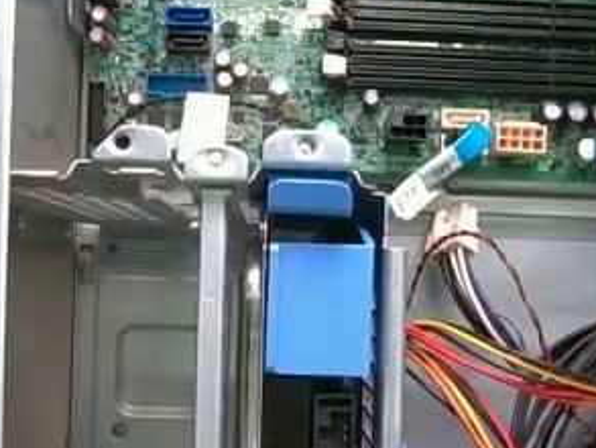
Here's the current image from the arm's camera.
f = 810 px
### What is the depth value of the point at column 92, row 123?
a. 19 centimetres
b. 46 centimetres
c. 30 centimetres
c.

### the point at column 359, row 27 further from lens than the point at column 540, row 428
a. No
b. Yes
b.

### Let me know the depth of the point at column 273, row 367.
a. 9 centimetres
b. 6 centimetres
c. 16 centimetres
d. 26 centimetres
c.

### Tell me the distance between the point at column 409, row 161 and the point at column 540, row 428.
a. 38 centimetres
b. 11 centimetres
c. 71 centimetres
d. 20 centimetres
b.

### depth of the point at column 409, row 161
a. 4 centimetres
b. 16 centimetres
c. 8 centimetres
d. 30 centimetres
d.

